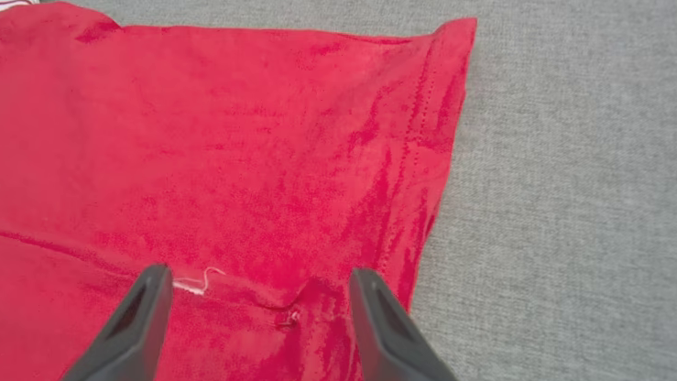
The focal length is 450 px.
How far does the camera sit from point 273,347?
14.9 centimetres

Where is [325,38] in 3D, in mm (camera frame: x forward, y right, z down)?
(231, -7, -74)

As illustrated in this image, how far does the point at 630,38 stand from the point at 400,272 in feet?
0.537

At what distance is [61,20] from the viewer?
0.818 feet

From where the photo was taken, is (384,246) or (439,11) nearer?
(384,246)

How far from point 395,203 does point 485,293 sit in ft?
0.143

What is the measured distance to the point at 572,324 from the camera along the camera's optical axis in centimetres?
15.9

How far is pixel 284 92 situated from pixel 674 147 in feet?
0.513

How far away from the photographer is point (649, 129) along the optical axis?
0.670 feet

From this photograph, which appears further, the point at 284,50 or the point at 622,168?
the point at 284,50

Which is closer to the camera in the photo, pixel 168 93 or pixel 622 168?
pixel 622 168

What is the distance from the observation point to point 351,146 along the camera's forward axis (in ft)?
0.630

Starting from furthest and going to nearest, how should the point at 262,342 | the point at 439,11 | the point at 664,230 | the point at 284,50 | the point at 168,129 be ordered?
the point at 439,11 → the point at 284,50 → the point at 168,129 → the point at 664,230 → the point at 262,342

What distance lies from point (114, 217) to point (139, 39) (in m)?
0.116

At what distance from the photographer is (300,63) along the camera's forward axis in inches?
8.88

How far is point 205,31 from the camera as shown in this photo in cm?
24.4

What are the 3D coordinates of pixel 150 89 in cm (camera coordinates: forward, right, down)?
(22.3, -9.6, -5.3)

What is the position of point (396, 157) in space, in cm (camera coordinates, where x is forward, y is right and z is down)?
(19.2, 2.2, -1.3)

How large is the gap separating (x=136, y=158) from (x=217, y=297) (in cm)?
8.4

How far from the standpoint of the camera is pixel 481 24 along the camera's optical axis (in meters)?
0.245

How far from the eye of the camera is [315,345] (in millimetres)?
146

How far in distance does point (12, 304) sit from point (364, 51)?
7.72 inches

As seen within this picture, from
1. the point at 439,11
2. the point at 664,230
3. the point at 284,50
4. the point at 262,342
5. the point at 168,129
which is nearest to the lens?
the point at 262,342
